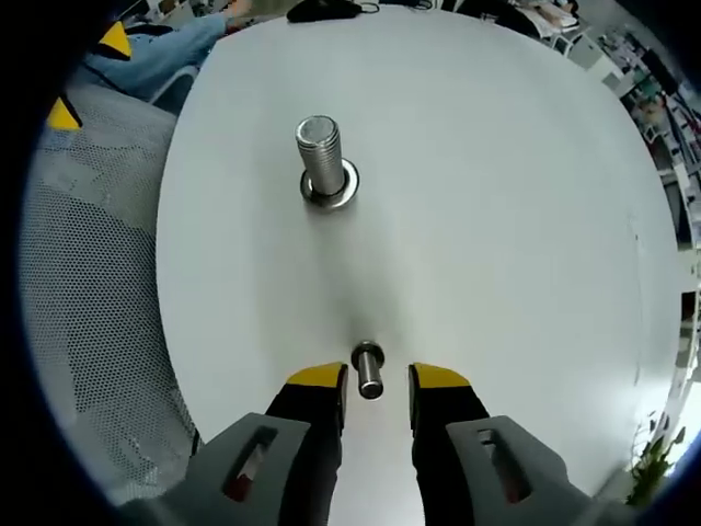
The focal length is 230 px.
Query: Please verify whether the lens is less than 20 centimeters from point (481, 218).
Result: Yes
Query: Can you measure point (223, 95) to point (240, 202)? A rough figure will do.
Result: 15 centimeters
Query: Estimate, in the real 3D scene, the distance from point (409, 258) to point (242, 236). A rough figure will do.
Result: 12 centimeters
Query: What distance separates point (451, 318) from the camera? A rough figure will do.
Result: 15 centimeters
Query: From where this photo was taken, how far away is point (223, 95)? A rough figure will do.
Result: 17 centimeters
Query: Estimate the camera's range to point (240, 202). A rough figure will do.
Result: 15 centimeters
